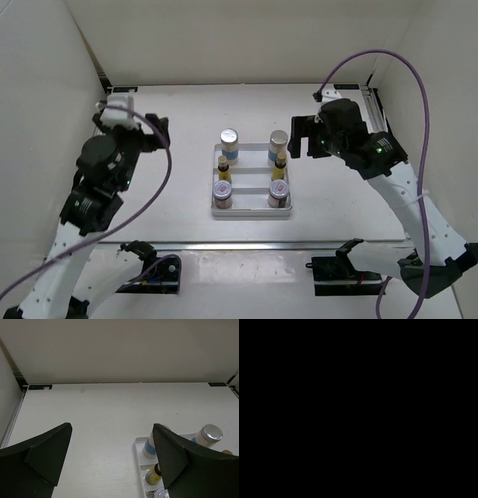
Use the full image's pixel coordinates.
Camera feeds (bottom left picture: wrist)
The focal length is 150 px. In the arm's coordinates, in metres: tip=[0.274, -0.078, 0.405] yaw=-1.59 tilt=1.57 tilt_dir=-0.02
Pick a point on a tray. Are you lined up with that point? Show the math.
Tray: at (139, 457)
Where the gripper would land if lowered vertically: (101, 494)
Gap right in the image: about 0.128 m
Gap up in the image: about 0.122 m
Image right, in the arm's axes = (cos(yaw), sin(yaw)) = (cos(-1.59), sin(-1.59)) = (-0.019, -1.000)
Image up, in the arm's axes = (-sin(yaw), cos(yaw)) = (1.000, -0.019)
Move = gap right * image right + gap up * image up = 0.128 * (-0.019, -1.000) + 0.122 * (1.000, -0.019) = (0.120, -0.130) m
New position = tip + move = (0.274, -0.078) + (0.120, -0.130) = (0.394, -0.208) m
Length of the move = sqrt(0.120^2 + (-0.130)^2) = 0.177 m
Lined up (within 0.02 m)? 0.177 >= 0.02, so no
